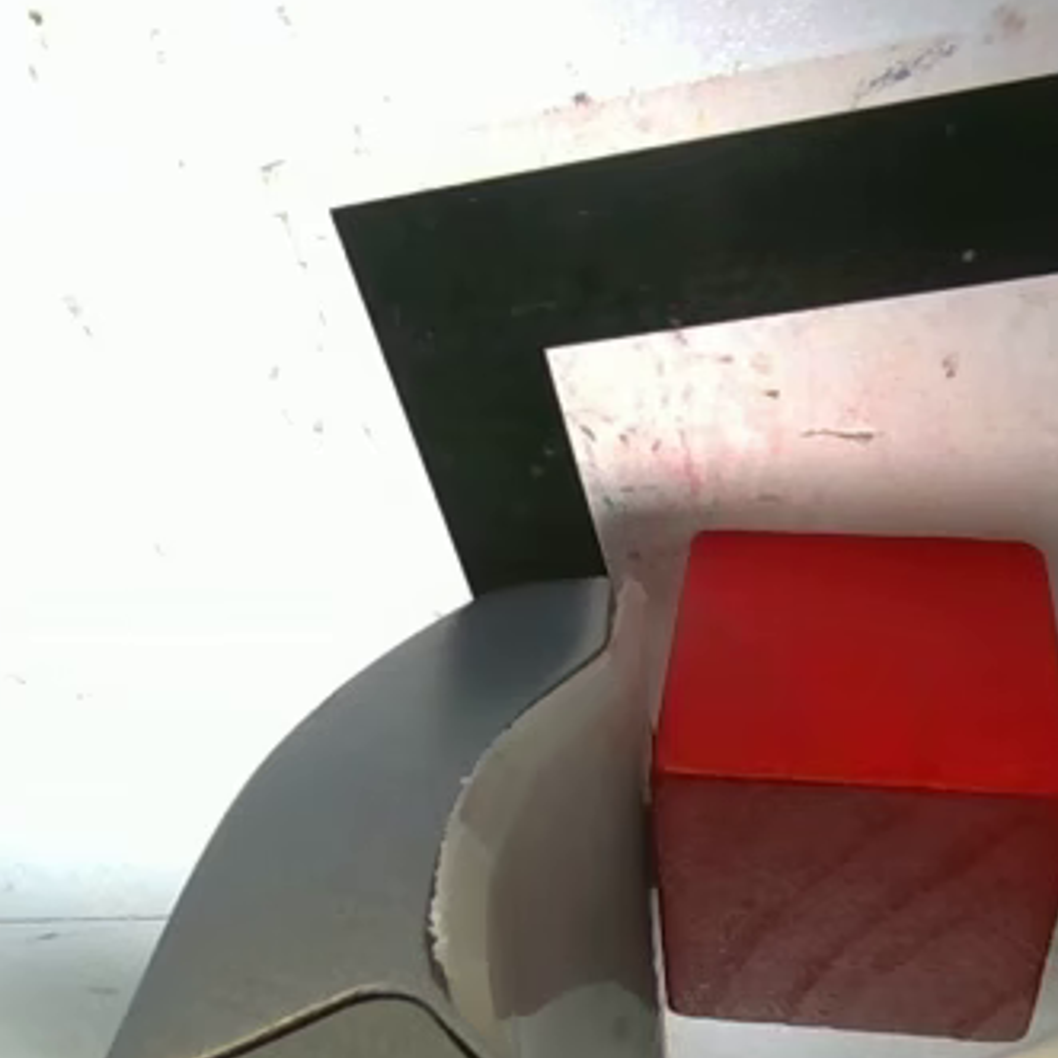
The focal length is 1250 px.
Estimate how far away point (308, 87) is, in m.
0.119
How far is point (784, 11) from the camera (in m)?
0.109
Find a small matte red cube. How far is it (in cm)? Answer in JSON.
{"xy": [864, 749], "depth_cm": 11.5}
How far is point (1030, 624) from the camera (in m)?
0.126
